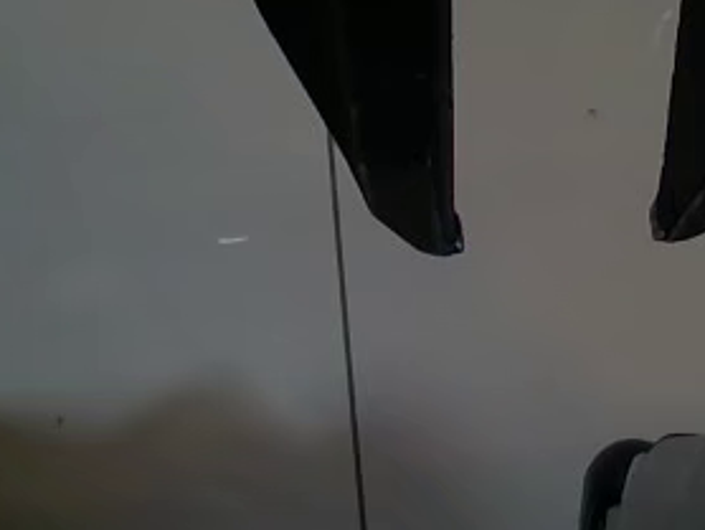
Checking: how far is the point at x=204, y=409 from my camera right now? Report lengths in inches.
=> 24.7 inches
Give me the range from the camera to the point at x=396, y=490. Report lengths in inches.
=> 23.5 inches
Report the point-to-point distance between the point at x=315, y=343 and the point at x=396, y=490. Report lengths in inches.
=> 4.2 inches
